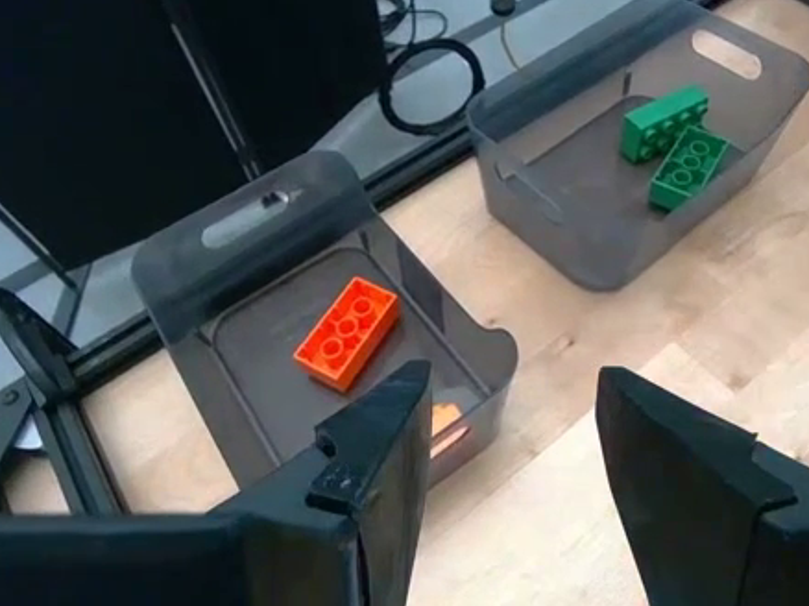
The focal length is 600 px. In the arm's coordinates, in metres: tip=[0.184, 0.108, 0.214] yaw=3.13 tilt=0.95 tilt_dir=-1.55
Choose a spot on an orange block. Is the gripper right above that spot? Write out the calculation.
Orange block: at (338, 346)
Going straight down, the gripper lands at: (503, 595)
Error right in the picture ≈ -0.094 m
Error up in the picture ≈ 0.131 m
Picture right, in the arm's axes = (cos(yaw), sin(yaw)) = (cos(3.13), sin(3.13)) = (-1.000, 0.012)
Picture up, in the arm's axes = (-sin(yaw), cos(yaw)) = (-0.012, -1.000)
Move = error right × picture right + error up × picture up = -0.094 × (-1.000, 0.012) + 0.131 × (-0.012, -1.000) = (0.092, -0.132) m
Target = tip + move = (0.184, 0.108) + (0.092, -0.132) = (0.276, -0.024) m
Distance to move = √(0.092² + (-0.132)²) = 0.161 m
Lined up (within 0.02 m)? 0.161 ≥ 0.02, so no
